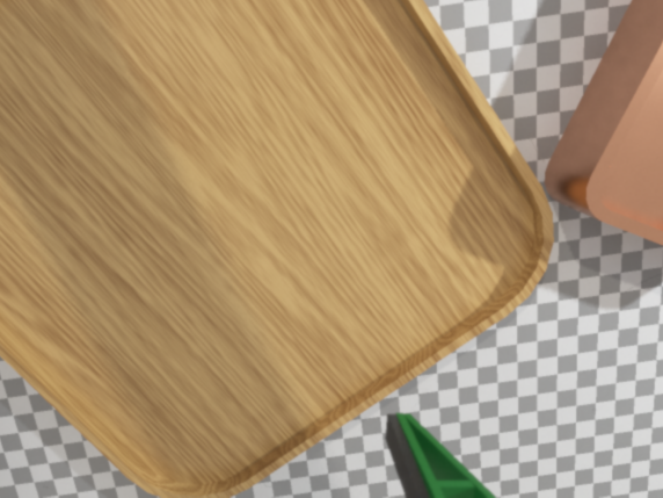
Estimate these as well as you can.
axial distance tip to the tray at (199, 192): 151 millimeters
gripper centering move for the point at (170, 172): left 28 millimeters, up 40 millimeters
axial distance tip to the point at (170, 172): 150 millimeters
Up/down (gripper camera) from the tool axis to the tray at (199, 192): up
